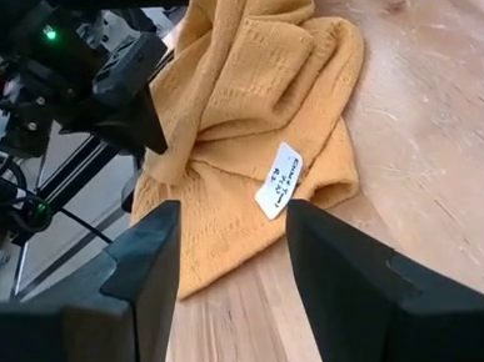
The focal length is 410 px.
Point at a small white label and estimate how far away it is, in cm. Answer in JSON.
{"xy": [277, 191], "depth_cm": 27.7}
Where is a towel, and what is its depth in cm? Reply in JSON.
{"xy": [254, 85], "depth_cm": 31.4}
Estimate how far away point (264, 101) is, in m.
0.309
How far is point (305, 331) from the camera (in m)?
0.226
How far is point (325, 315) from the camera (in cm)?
8.3
